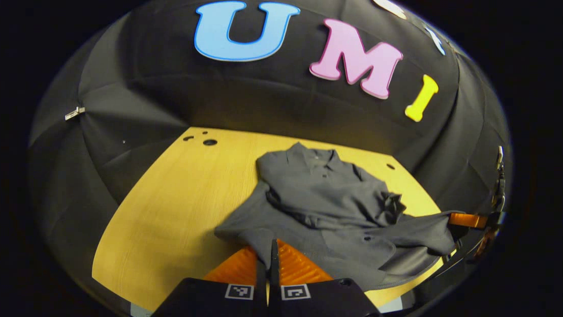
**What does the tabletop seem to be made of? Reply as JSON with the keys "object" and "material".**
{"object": "tabletop", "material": "wood or wood-look laminate"}

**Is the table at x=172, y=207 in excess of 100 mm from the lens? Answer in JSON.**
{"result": true}

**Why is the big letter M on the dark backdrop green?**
It's pink, not green.

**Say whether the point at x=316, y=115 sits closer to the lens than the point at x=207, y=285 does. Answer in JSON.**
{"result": false}

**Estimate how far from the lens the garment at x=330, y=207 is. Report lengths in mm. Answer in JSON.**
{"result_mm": 313}

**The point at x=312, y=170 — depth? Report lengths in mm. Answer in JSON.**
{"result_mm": 494}

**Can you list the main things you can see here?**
Dark shirt, wooden table, colourful letters, black backdrop, orange-tipped grippers

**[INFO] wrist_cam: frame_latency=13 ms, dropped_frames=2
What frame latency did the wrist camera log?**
The logged frame latency was 13 ms.

